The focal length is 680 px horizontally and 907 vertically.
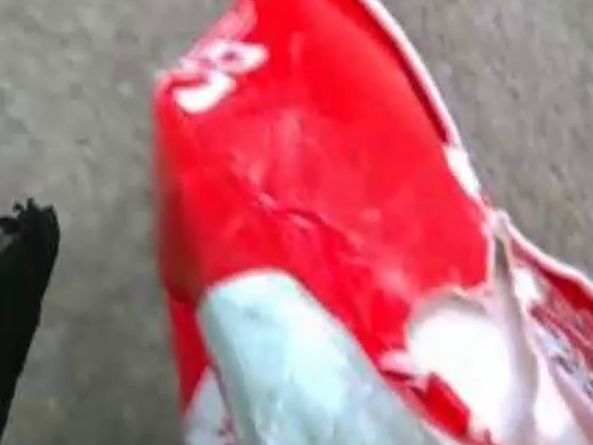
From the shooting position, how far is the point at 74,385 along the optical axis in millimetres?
126

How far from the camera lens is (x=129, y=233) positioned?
138 millimetres

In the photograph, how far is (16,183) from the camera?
0.139m

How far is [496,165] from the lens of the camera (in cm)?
15.6

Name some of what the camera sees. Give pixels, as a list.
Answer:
- wrapper (366,288)

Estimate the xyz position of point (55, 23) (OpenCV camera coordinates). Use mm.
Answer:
(-55, -34, 154)

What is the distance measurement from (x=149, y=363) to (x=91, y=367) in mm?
11

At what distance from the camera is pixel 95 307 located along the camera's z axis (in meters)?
0.132

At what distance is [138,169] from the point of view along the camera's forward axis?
14.4 centimetres

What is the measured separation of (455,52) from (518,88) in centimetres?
1.6

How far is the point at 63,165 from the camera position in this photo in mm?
142

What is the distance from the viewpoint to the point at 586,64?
0.556ft

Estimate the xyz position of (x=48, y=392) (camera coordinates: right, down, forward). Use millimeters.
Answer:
(-46, 24, 125)

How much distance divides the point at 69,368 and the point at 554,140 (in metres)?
0.114
